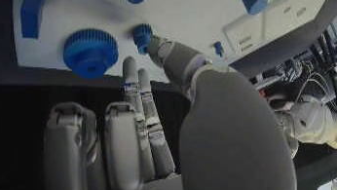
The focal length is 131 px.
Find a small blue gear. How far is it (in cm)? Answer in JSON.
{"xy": [142, 36], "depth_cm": 12.3}
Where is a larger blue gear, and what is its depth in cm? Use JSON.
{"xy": [89, 52], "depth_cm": 10.9}
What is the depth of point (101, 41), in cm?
11.1
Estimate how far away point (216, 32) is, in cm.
17.8
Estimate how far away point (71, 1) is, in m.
0.069
